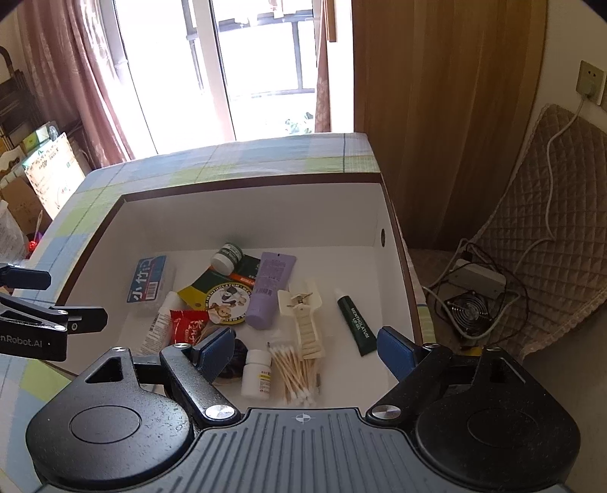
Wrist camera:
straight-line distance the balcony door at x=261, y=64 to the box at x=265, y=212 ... 2928 millimeters
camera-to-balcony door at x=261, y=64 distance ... 2430 millimeters
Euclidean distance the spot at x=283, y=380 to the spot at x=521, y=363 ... 597 millimeters
